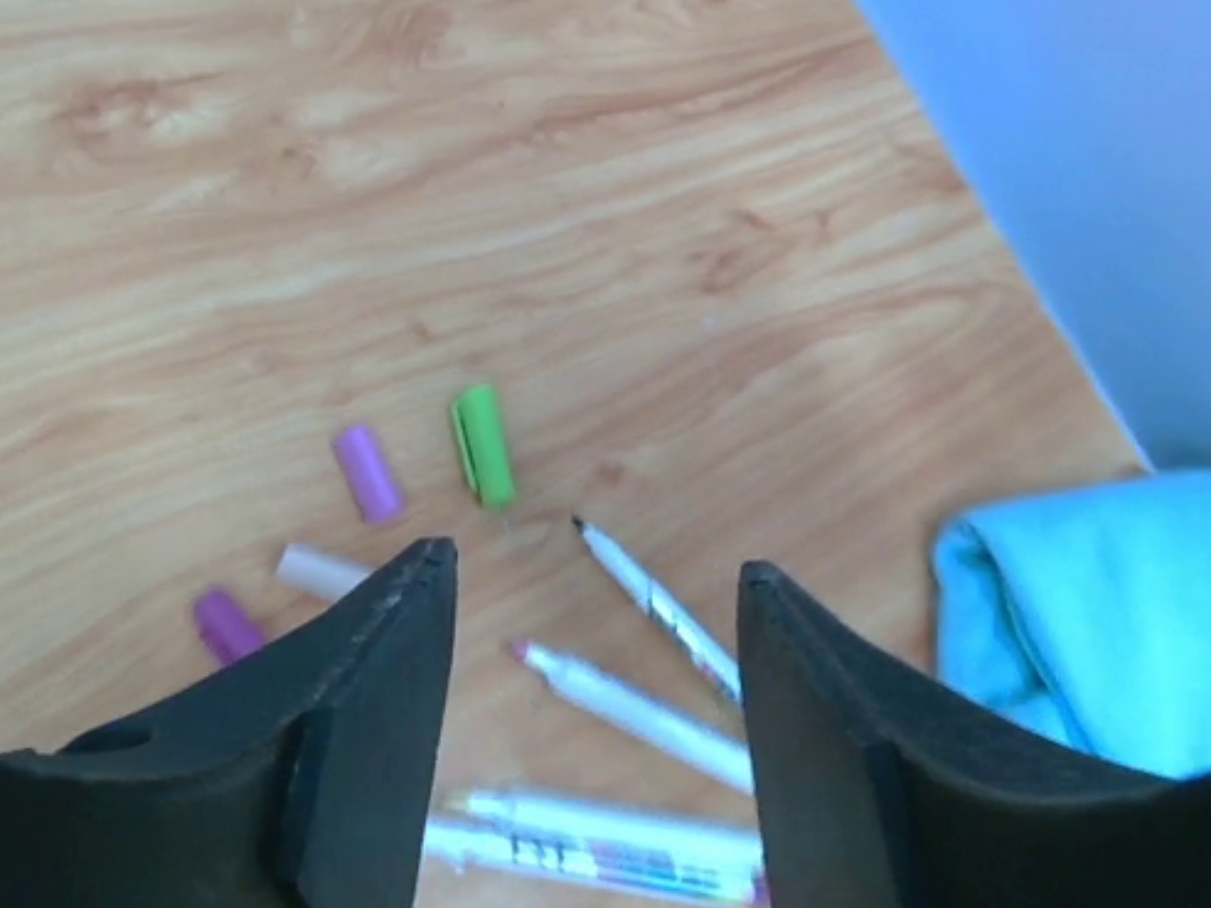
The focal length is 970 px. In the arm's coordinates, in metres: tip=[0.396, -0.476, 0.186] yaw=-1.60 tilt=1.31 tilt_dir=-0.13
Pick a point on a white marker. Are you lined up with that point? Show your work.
White marker: at (574, 680)
Spot straight below the gripper: (389, 719)
Error right in the image ≈ 0.057 m
Error up in the image ≈ 0.016 m
Image right, in the arm's axes = (cos(yaw), sin(yaw)) = (cos(-1.60), sin(-1.60)) = (-0.029, -1.000)
Image up, in the arm's axes = (-sin(yaw), cos(yaw)) = (1.000, -0.029)
Move = error right × image right + error up × image up = 0.057 × (-0.029, -1.000) + 0.016 × (1.000, -0.029) = (0.014, -0.057) m
Target = tip + move = (0.396, -0.476) + (0.014, -0.057) = (0.410, -0.533) m
Distance to move = √(0.014² + (-0.057)²) = 0.059 m
Lined up (within 0.02 m)? 0.059 ≥ 0.02, so no
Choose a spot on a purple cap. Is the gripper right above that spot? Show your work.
Purple cap: at (355, 446)
Spot straight below the gripper: (389, 719)
Error right in the image ≈ -0.022 m
Error up in the image ≈ 0.081 m
Image right, in the arm's axes = (cos(yaw), sin(yaw)) = (cos(-1.60), sin(-1.60)) = (-0.029, -1.000)
Image up, in the arm's axes = (-sin(yaw), cos(yaw)) = (1.000, -0.029)
Move = error right × image right + error up × image up = -0.022 × (-0.029, -1.000) + 0.081 × (1.000, -0.029) = (0.082, 0.020) m
Target = tip + move = (0.396, -0.476) + (0.082, 0.020) = (0.478, -0.456) m
Distance to move = √(0.082² + 0.020²) = 0.084 m
Lined up (within 0.02 m)? 0.084 ≥ 0.02, so no
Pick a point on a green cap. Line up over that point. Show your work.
Green cap: at (476, 409)
Spot straight below the gripper: (389, 719)
Error right in the image ≈ 0.015 m
Error up in the image ≈ 0.101 m
Image right, in the arm's axes = (cos(yaw), sin(yaw)) = (cos(-1.60), sin(-1.60)) = (-0.029, -1.000)
Image up, in the arm's axes = (-sin(yaw), cos(yaw)) = (1.000, -0.029)
Move = error right × image right + error up × image up = 0.015 × (-0.029, -1.000) + 0.101 × (1.000, -0.029) = (0.101, -0.018) m
Target = tip + move = (0.396, -0.476) + (0.101, -0.018) = (0.497, -0.494) m
Distance to move = √(0.101² + (-0.018)²) = 0.103 m
Lined up before the move (within 0.02 m)? 0.103 ≥ 0.02, so no
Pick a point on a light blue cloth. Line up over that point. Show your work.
Light blue cloth: at (1138, 618)
Spot straight below the gripper: (389, 719)
Error right in the image ≈ 0.287 m
Error up in the image ≈ 0.057 m
Image right, in the arm's axes = (cos(yaw), sin(yaw)) = (cos(-1.60), sin(-1.60)) = (-0.029, -1.000)
Image up, in the arm's axes = (-sin(yaw), cos(yaw)) = (1.000, -0.029)
Move = error right × image right + error up × image up = 0.287 × (-0.029, -1.000) + 0.057 × (1.000, -0.029) = (0.049, -0.289) m
Target = tip + move = (0.396, -0.476) + (0.049, -0.289) = (0.445, -0.765) m
Distance to move = √(0.049² + (-0.289)²) = 0.293 m
Lined up before the move (within 0.02 m)? 0.293 ≥ 0.02, so no
